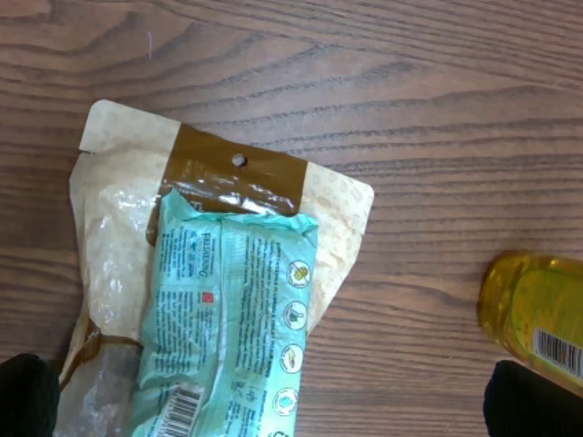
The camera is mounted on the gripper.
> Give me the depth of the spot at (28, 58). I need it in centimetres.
Roughly 20.6 centimetres from the viewpoint.
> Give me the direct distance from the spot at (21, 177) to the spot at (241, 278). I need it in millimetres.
approx 121 millimetres
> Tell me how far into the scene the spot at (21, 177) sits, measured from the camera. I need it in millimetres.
Approximately 212 millimetres.
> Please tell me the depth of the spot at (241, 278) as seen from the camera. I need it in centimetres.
Looks like 19.9 centimetres.
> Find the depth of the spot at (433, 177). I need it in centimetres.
I'd say 26.2 centimetres.
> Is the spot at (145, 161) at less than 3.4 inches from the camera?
no
